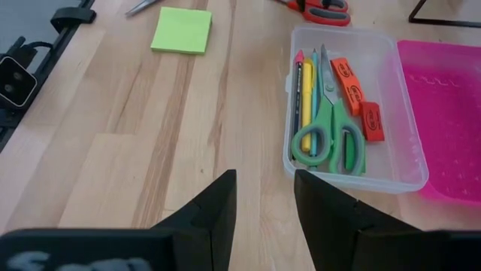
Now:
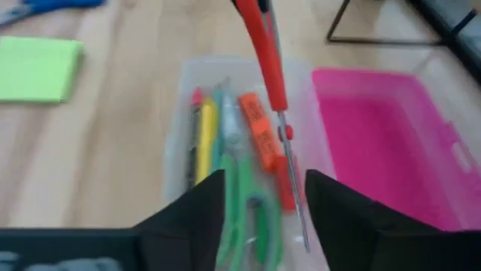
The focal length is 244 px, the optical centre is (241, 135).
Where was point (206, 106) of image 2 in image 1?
[306, 64]
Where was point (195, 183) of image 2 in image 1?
[301, 114]
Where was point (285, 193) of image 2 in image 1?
[369, 128]
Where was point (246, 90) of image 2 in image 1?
[338, 55]
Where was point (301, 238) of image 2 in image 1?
[379, 162]
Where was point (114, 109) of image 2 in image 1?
[238, 62]
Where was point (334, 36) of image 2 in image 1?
[415, 18]
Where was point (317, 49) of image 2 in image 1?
[400, 27]
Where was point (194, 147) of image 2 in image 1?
[298, 92]
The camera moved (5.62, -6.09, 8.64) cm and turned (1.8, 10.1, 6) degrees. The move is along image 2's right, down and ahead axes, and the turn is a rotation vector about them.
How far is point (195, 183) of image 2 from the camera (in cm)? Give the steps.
Same point in image 1: (301, 114)
Lens distortion: small
With the camera's turn undone = (301, 114) rotated by (-1.8, -10.1, -6) degrees = (255, 118)
Shift in y = 118 - 183 = -65 px
Pixels from centre = 118 - 135 = -17 px
Depth = (focal length × move down - pixels from centre × move ahead) / shift = (244 × (-6.09) - (-17) × 8.64) / (-65) = (-1485.96 - (-146.88)) / (-65) = -1339.08 / (-65) = 20.6 cm
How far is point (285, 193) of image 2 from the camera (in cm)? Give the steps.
Same point in image 1: (369, 128)
Lens distortion: small
With the camera's turn undone = (369, 128) rotated by (-1.8, -10.1, -6) degrees = (317, 126)
Shift in y = 126 - 193 = -67 px
Pixels from centre = 126 - 135 = -9 px
Depth = (focal length × move down - pixels from centre × move ahead) / shift = (244 × (-6.09) - (-9) × 8.64) / (-67) = (-1485.96 - (-77.76)) / (-67) = -1408.2 / (-67) = 21.0 cm
